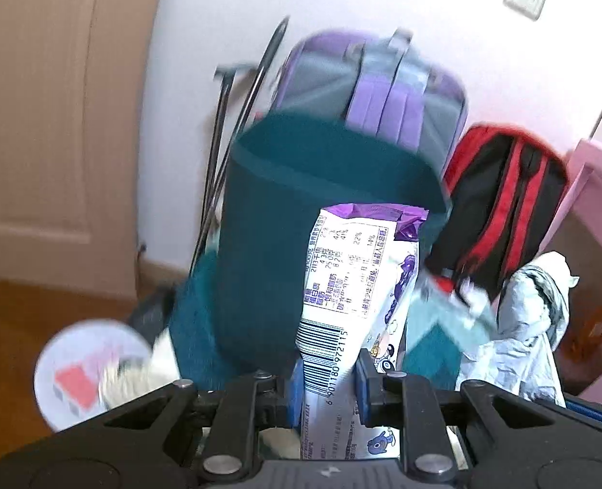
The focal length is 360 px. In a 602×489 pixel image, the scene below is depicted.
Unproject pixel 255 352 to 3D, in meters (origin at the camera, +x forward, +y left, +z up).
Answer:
(0.447, 0.059, -0.137)

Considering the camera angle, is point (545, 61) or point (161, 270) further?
point (161, 270)

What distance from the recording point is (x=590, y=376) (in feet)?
2.597

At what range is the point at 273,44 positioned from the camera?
64.1cm

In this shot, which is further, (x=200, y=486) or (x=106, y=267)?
(x=106, y=267)

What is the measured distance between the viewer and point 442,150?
1.847ft

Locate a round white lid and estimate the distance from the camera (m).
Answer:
(87, 370), 0.603 m

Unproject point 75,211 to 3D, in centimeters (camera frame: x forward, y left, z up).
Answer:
(79.3, 57.8, 9.3)

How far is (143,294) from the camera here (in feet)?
3.340

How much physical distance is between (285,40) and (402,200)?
428 mm

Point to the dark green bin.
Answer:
(323,202)

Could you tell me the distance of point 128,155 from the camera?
0.726 meters

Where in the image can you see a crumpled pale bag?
(525, 327)

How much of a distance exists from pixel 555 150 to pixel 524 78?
0.190 m

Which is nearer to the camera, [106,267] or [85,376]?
[85,376]

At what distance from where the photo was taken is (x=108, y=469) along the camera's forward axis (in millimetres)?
52

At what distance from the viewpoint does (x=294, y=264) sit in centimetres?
34.5

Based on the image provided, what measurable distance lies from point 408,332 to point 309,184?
418 mm

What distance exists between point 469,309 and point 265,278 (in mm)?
521

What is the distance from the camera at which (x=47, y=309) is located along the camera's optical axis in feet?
2.869
